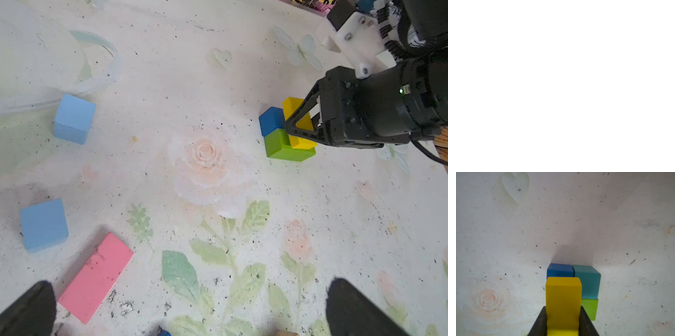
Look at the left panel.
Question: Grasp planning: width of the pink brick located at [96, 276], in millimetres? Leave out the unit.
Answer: 29

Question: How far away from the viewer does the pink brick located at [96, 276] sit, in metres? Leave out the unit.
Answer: 0.229

